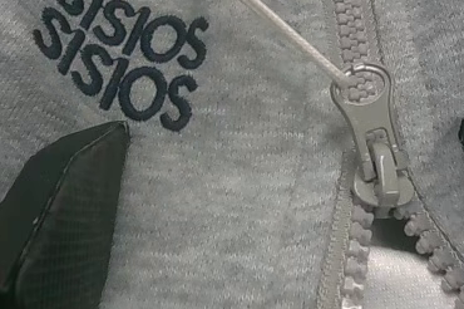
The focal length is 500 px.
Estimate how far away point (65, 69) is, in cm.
10.3
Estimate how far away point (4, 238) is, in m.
0.06
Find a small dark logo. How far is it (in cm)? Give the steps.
Position in the image: (110, 30)
Edge pixels: (41, 20), (194, 80)
Size in pixels = √((194 - 41)² + (80 - 20)²) = 164 px
Physical size ≈ 3.4 cm
Depth = focal length · physical size / size in pixels = 500 · 3.4 / 164 = 10.4 cm
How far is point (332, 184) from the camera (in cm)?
9.7
